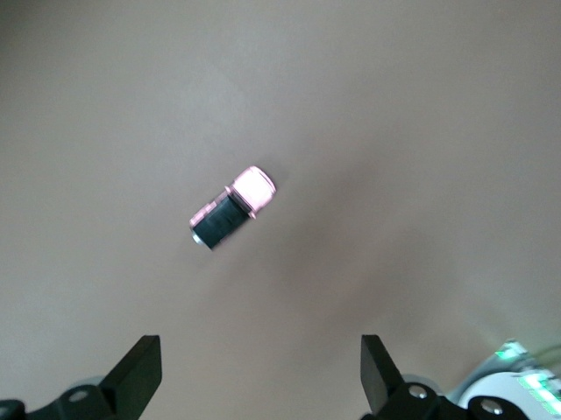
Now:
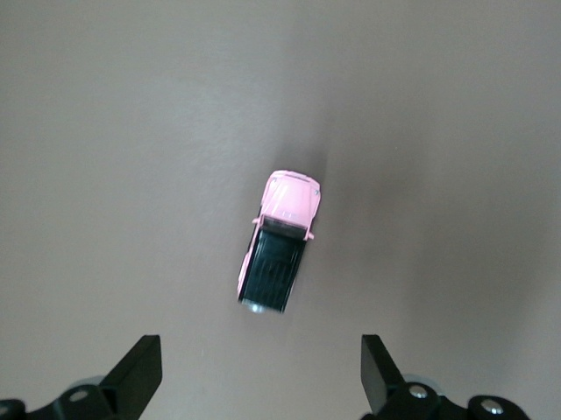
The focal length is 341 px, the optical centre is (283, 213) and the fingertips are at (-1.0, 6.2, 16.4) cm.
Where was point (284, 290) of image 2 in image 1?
[219, 238]
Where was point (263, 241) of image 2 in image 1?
[224, 202]
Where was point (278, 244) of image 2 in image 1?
[233, 208]
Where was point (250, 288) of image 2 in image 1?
[200, 225]
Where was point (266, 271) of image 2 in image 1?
[216, 220]
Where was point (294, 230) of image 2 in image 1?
[246, 207]
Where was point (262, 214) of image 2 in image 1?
[232, 186]
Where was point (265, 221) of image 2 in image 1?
[232, 191]
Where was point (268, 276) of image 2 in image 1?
[215, 223]
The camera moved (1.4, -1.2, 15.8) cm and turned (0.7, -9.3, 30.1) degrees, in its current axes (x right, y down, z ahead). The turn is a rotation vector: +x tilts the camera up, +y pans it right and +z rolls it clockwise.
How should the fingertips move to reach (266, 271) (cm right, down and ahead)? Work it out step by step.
In image 1: (216, 220)
Lens distortion: small
Corrected for the turn = (216, 220) rotated by (-0.7, 9.3, -30.1) degrees = (283, 242)
Disparity in y = 242 - 271 = -29 px
Pixels from centre = 242 - 213 = 29 px
Depth = (focal length × move down - pixels from centre × move ahead) / disparity = (341 × (-1.2) - 29 × 15.8) / (-29) = (-409.2 - 458.2) / (-29) = -867.4 / (-29) = 29.9 cm
Right of the camera = (x - centre x) × depth / focal length = (266 - 283) × 29.9 / 341 = -1.5 cm
Down from the camera = (y - centre y) × depth / focal length = (271 - 213) × 29.9 / 341 = 5.1 cm
Offset = (right, down, depth) - fingertips = (-1.5, 5.1, 29.9) - (-1.0, 6.2, 16.4) = (-0.5, -1.1, 13.5) cm
Would the fingertips close on that exact spot? no
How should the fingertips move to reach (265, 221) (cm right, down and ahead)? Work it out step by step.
In image 1: (232, 191)
Lens distortion: small, but there's too little parallax to triangulate reliably
Depth ≈ 29.9 cm
Right of the camera = (x - centre x) × depth / focal length = (265 - 283) × 29.9 / 341 = -1.6 cm
Down from the camera = (y - centre y) × depth / focal length = (221 - 213) × 29.9 / 341 = 0.7 cm
Offset = (right, down, depth) - fingertips = (-1.6, 0.7, 29.9) - (-1.0, 6.2, 16.4) = (-0.6, -5.5, 13.5) cm
Would the fingertips close on that exact spot? no
